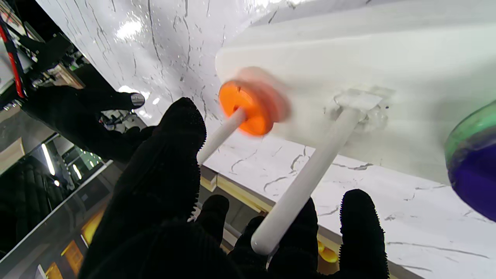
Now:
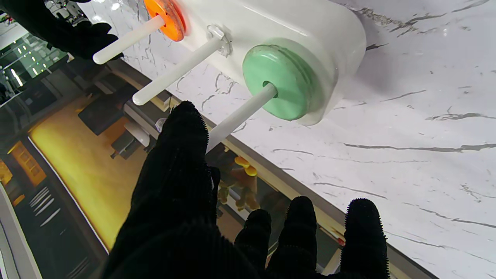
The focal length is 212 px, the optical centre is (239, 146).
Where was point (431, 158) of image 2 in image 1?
out of view
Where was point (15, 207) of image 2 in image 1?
out of view
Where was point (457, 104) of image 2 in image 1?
out of view
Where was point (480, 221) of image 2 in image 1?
out of view
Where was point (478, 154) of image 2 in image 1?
out of view
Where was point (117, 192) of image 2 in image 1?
out of view
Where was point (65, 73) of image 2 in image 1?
[117, 166]
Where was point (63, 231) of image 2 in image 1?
out of view
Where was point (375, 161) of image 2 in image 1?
out of view
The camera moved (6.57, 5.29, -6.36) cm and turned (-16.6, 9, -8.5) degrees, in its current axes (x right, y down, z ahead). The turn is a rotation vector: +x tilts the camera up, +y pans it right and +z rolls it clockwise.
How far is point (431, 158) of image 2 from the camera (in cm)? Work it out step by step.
In image 1: out of view, so can't triangulate
Estimated depth ≈ 16.2 cm
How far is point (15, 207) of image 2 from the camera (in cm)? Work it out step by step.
In image 1: out of view, so can't triangulate
Estimated depth ≈ 78.8 cm
